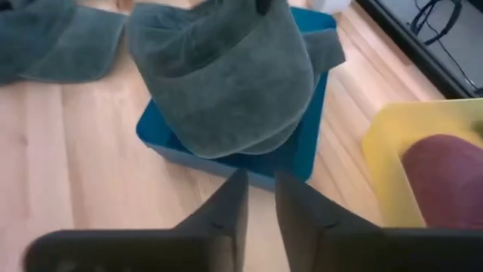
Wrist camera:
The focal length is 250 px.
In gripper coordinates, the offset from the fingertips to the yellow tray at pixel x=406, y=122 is 7.7 in right, 1.2 in down and 7.6 in forward.
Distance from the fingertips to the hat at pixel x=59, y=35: 15.4 in.
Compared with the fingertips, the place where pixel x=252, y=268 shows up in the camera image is lower.
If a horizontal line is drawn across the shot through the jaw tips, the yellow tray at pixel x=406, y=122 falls above it.
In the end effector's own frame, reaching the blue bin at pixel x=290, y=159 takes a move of 2.1 in right, 3.1 in down and 7.2 in forward.
